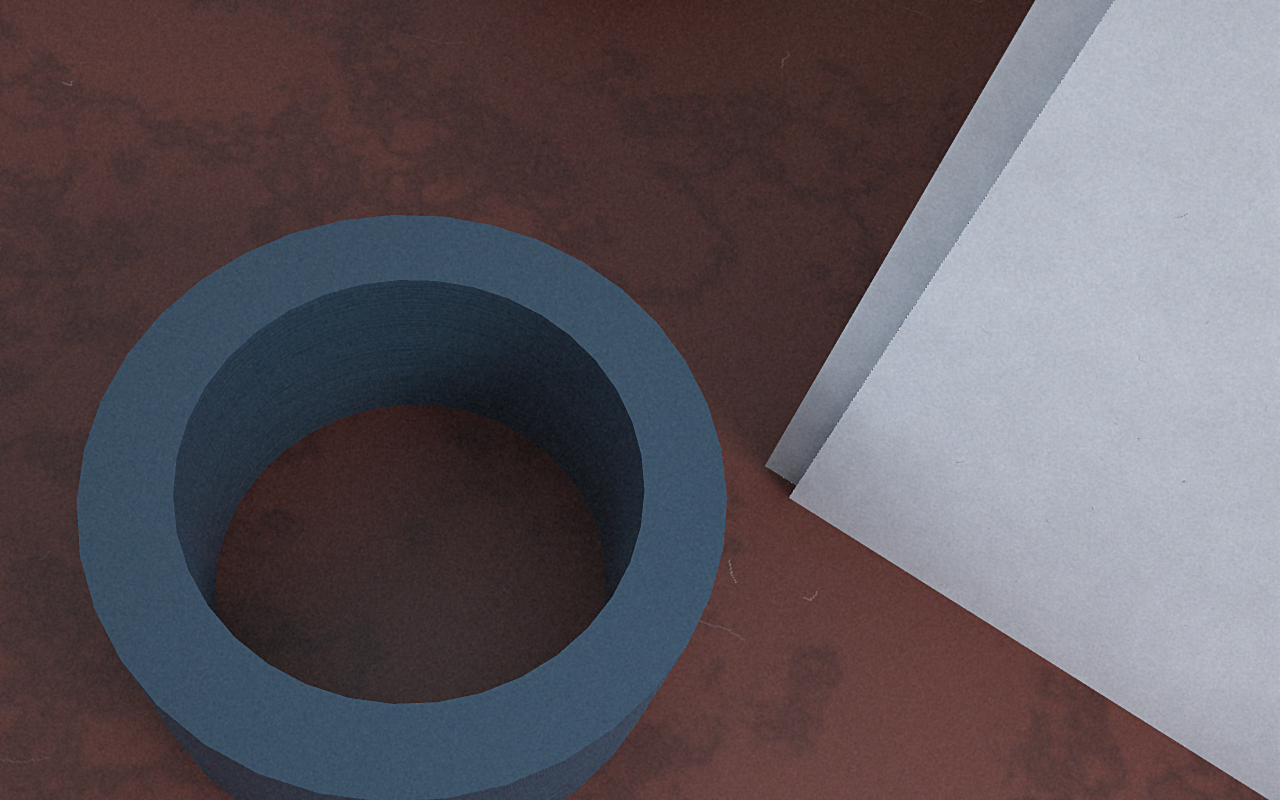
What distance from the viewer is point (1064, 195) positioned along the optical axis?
0.554 feet

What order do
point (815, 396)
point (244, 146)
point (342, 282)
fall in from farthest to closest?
1. point (244, 146)
2. point (815, 396)
3. point (342, 282)

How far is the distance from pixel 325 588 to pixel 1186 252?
16.5 centimetres

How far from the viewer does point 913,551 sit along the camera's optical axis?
258mm

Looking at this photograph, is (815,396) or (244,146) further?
(244,146)

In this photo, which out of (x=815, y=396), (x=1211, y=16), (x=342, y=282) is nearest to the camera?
(x=1211, y=16)

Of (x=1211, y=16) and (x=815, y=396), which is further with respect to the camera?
(x=815, y=396)

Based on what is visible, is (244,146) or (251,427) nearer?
(251,427)

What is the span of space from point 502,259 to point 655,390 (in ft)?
0.12

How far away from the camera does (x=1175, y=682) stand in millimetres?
241

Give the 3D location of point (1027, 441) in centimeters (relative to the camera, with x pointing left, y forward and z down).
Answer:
(-6.5, 21.2, 0.7)

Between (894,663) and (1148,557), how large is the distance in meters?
0.06

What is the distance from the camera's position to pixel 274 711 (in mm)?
185

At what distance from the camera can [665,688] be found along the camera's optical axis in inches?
9.65

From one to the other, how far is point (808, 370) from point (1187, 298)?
120mm

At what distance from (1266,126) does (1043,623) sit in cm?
13.1

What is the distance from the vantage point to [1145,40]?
0.15 meters

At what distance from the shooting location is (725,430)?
274mm

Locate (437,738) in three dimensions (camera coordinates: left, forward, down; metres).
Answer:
(0.030, 0.187, 0.050)

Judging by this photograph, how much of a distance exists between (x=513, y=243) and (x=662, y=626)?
76 mm

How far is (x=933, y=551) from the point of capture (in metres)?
0.25

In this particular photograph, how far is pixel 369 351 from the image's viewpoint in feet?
0.80

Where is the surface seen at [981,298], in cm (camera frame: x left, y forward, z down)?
(-5.2, 19.2, -1.6)
